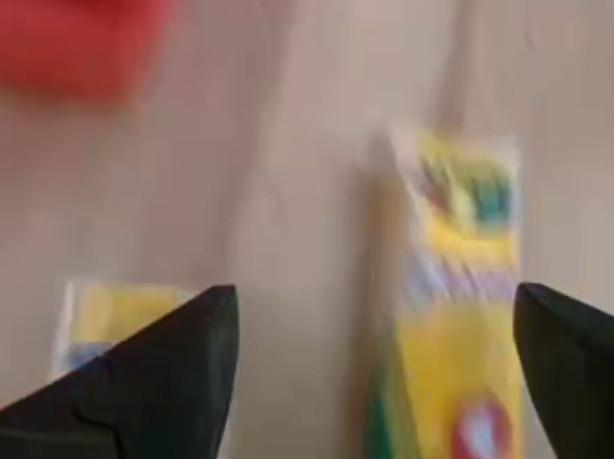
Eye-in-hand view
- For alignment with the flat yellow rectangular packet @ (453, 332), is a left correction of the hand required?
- No.
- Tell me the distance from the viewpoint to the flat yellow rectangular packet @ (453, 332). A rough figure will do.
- Around 4 inches.
